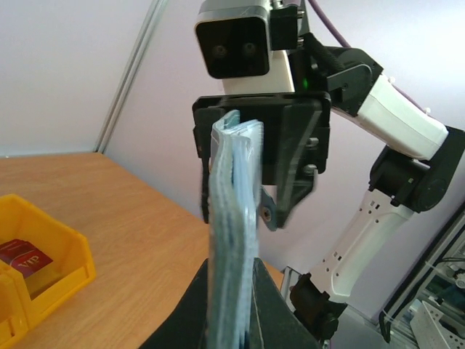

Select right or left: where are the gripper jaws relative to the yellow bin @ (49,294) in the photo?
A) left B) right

B

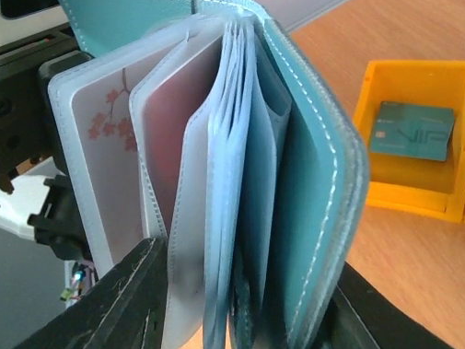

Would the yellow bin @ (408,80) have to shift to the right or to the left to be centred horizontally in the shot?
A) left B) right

A

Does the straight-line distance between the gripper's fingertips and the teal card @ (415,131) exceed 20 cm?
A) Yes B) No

A

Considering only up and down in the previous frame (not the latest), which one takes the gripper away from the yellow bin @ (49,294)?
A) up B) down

A

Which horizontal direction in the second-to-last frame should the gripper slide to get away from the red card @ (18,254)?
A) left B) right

B

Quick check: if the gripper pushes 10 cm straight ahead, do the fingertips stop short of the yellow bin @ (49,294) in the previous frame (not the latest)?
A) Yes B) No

A

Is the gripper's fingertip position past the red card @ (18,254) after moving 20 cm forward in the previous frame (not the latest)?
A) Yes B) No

B

